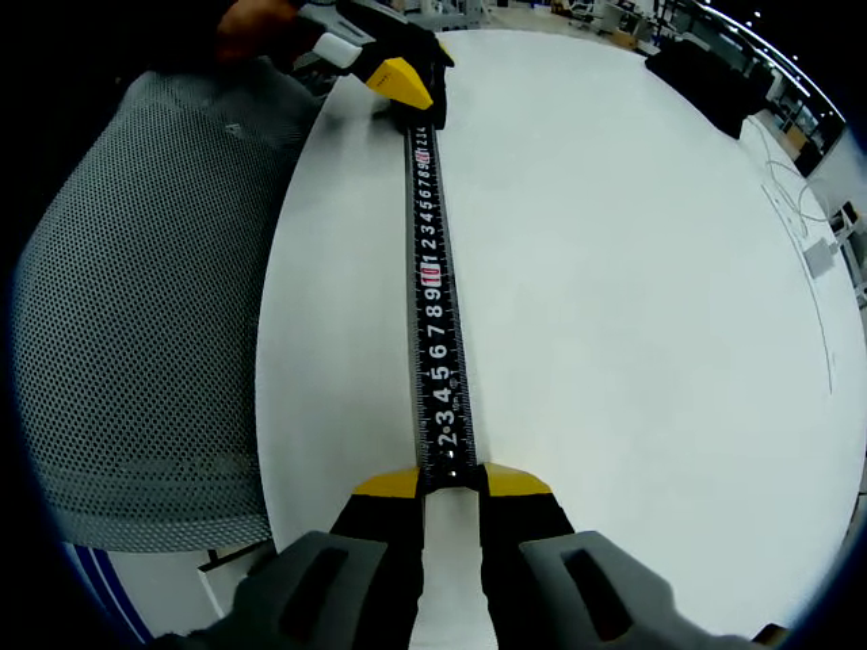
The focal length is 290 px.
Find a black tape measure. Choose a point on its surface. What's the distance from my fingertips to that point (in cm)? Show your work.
Where the fingertips would meet: at (453, 464), depth ≈ 12.5 cm
Black tape measure: at (443, 419), depth ≈ 11.9 cm
Forward = object depth - fingertip depth = 11.9 - 12.5 = -0.6 cm
Right of the fingertips ≈ -0.4 cm
Down from the fingertips ≈ -2.5 cm
Straight-line distance = √(forward² + right² + down²) = √((-0.6)² + (-0.4)² + (-2.5)²) = 2.6 cm
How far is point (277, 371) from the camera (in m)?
0.15
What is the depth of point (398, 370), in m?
0.14
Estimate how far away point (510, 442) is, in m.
0.13
